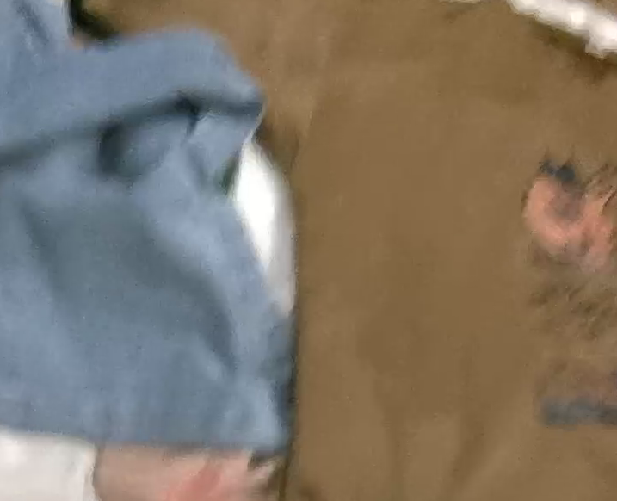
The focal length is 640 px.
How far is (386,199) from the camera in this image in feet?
1.387

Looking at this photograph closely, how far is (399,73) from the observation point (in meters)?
0.490

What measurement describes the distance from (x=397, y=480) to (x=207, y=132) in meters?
0.223

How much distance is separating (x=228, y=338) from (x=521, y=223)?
223 millimetres

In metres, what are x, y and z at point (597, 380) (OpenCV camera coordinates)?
(0.187, 0.074, 0.379)

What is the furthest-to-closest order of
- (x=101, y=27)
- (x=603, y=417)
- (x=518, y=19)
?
(x=518, y=19) > (x=101, y=27) > (x=603, y=417)

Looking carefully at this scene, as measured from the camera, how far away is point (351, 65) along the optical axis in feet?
1.577

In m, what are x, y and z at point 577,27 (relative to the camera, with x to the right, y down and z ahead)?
(0.286, -0.250, 0.621)

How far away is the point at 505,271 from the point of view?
0.411 metres

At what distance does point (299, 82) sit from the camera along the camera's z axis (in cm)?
45.5

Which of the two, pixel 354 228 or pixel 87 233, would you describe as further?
pixel 354 228

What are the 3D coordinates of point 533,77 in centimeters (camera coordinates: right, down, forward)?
(19.4, -15.6, 52.6)

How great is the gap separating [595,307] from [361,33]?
0.901 ft

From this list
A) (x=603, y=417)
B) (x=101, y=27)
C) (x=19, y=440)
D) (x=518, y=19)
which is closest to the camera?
(x=19, y=440)

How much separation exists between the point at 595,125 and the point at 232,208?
1.073 ft

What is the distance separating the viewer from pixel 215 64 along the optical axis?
37.4cm

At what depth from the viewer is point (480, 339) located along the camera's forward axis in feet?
1.248

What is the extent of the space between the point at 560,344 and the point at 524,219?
0.095 meters

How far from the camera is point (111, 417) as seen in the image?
31.9 centimetres

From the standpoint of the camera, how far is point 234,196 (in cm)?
39.5

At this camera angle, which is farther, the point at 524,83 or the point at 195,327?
the point at 524,83

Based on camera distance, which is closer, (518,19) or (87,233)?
(87,233)

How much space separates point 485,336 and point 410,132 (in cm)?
16.0
